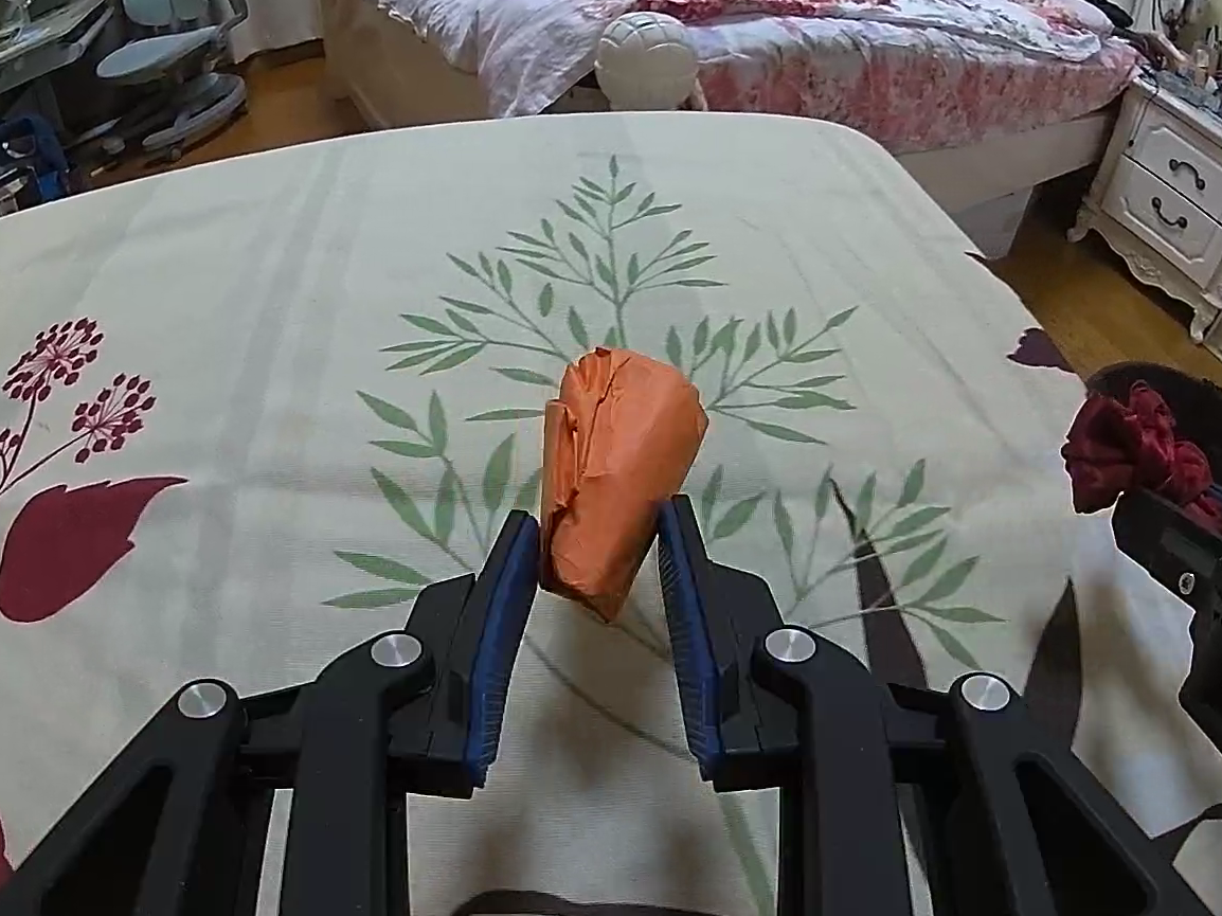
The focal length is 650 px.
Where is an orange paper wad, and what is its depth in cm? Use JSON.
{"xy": [626, 420], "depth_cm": 12.4}
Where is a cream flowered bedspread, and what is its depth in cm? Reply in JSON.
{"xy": [138, 439], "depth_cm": 19.0}
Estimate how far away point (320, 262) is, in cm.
26.3
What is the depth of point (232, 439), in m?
0.193
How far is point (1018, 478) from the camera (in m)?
0.190
